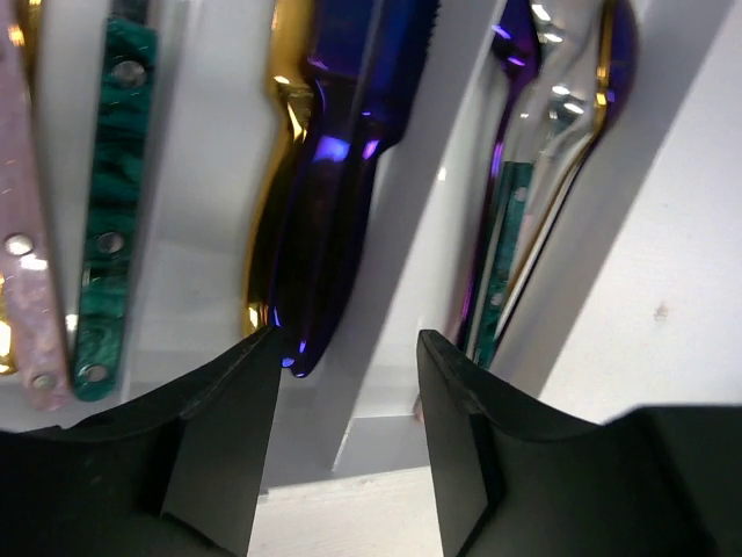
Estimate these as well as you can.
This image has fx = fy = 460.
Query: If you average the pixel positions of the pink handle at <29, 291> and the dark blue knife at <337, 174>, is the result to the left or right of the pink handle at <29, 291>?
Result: right
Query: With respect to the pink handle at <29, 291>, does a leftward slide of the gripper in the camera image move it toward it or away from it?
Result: toward it
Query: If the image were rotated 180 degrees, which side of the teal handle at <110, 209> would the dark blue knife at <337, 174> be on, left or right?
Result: left
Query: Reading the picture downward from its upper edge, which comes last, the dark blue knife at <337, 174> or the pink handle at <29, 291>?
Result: the pink handle
